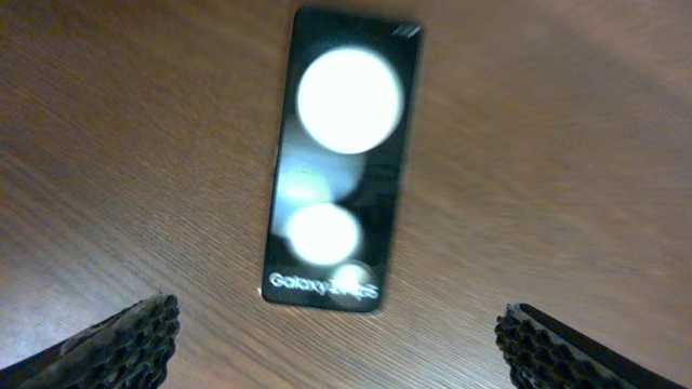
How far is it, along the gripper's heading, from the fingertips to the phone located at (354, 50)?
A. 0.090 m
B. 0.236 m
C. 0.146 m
C

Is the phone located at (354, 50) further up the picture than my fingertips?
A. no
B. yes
B

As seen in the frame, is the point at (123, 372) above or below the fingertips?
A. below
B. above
A

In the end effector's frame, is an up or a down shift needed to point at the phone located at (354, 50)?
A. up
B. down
A

